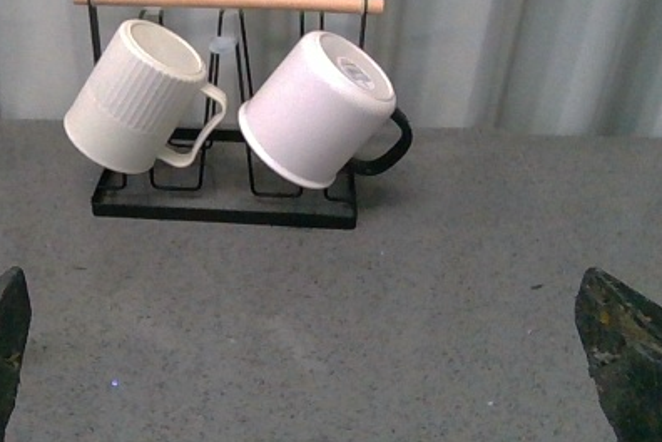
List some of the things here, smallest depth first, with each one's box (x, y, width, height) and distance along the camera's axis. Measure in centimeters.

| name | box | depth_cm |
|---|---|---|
| white mug | [237, 32, 176, 157] | 46.5 |
| white mug | [64, 20, 163, 154] | 48.3 |

